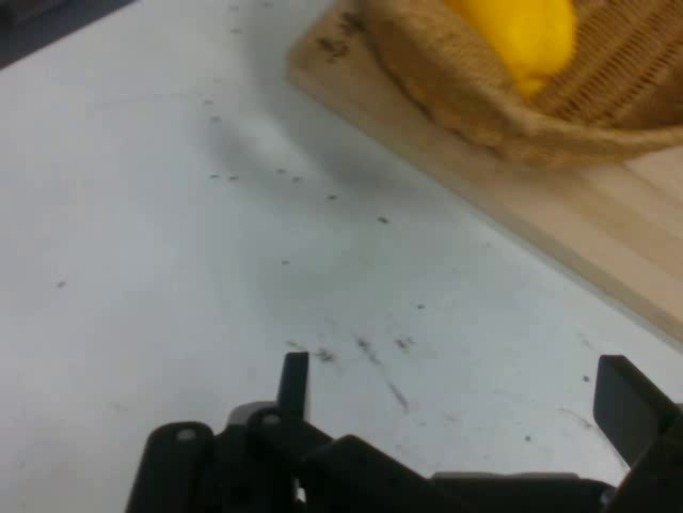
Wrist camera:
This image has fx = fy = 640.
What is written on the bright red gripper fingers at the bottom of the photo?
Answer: The gripper fingers are black, not red, and no writing is visible on them.
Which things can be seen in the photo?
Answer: A woven basket, a yellow object, a wooden board and black gripper parts
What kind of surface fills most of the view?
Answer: A scuffed white surface
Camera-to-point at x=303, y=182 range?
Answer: 0.372m or so.
